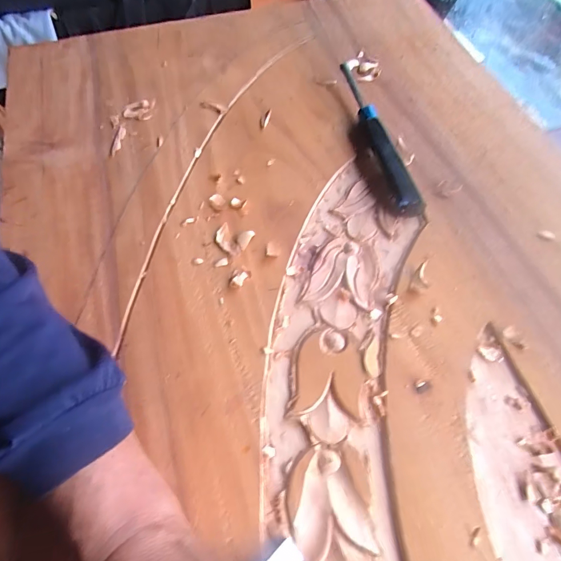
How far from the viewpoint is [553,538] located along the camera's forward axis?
0.829 ft

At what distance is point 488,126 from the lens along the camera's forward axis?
1.418ft

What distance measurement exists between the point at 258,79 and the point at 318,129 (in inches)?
4.77

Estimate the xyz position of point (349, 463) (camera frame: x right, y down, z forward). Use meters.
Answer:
(0.050, 0.133, 0.274)

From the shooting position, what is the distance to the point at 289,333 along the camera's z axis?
323mm

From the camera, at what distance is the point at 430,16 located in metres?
0.541

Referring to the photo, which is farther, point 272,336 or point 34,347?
point 272,336

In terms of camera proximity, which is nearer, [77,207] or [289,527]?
[289,527]

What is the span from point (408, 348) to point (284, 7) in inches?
20.52

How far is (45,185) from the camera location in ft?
1.306

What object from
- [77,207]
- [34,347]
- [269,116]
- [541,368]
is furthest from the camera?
[269,116]

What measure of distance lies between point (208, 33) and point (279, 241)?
1.212ft

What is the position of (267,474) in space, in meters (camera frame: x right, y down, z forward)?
(-0.009, 0.139, 0.272)

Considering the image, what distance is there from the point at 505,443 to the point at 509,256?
16.6cm

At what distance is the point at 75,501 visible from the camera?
0.211 meters

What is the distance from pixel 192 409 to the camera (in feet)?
0.946

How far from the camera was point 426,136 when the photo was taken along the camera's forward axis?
16.81 inches

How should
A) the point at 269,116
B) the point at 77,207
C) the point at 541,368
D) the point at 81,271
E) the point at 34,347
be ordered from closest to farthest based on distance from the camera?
the point at 34,347
the point at 541,368
the point at 81,271
the point at 77,207
the point at 269,116

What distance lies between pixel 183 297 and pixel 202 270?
3.1 centimetres

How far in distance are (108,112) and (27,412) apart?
0.360 metres

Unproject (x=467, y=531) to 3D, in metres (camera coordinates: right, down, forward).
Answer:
(0.124, 0.167, 0.252)

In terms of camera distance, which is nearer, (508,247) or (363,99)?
(508,247)

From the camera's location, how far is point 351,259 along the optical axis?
0.357 metres
